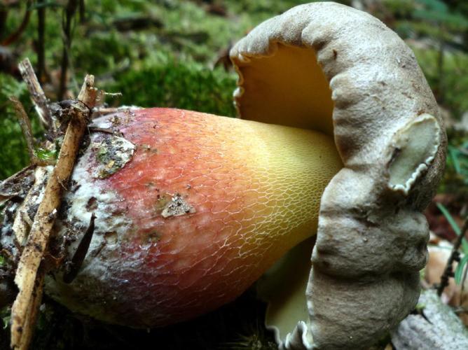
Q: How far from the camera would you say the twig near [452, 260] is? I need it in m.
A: 0.21 metres.
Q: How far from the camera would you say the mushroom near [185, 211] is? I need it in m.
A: 0.17 metres.
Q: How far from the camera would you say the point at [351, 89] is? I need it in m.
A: 0.15 metres.
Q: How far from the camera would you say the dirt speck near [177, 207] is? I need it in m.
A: 0.16 metres.
